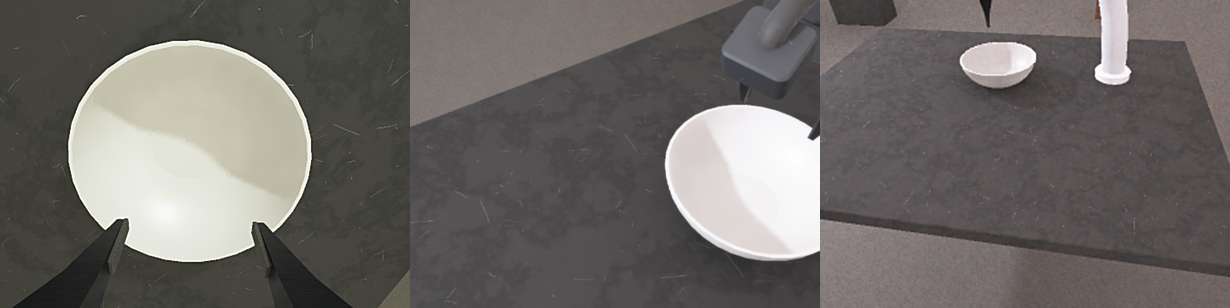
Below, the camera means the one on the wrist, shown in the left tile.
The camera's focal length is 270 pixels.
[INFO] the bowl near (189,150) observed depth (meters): 0.283
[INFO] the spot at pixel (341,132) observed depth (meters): 0.285
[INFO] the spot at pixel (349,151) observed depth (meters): 0.294
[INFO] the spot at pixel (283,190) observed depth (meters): 0.255
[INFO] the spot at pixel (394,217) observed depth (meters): 0.329
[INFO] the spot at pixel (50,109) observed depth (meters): 0.266
